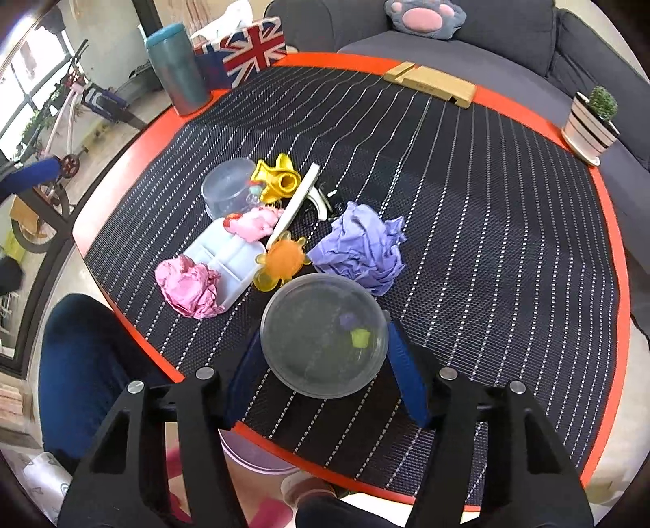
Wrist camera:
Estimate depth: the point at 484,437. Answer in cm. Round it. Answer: 11 cm.
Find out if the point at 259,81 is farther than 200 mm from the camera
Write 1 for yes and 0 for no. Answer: 1
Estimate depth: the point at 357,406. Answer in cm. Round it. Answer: 13 cm.
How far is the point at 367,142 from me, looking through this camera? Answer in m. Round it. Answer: 0.22 m.
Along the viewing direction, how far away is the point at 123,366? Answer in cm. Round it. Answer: 22 cm.
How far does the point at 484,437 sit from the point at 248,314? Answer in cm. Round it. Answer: 18 cm.
